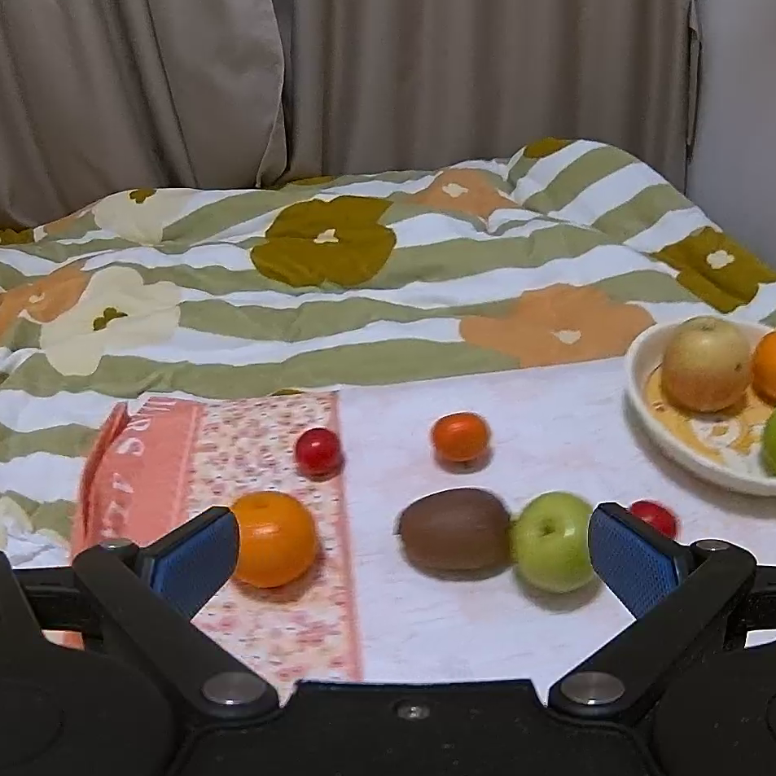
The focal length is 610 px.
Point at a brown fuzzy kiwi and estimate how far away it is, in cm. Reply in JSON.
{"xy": [454, 532], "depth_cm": 32.1}
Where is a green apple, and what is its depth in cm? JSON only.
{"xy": [554, 540], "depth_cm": 29.6}
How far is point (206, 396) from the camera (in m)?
0.776
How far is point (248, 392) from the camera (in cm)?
77.8
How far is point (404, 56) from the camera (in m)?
1.263
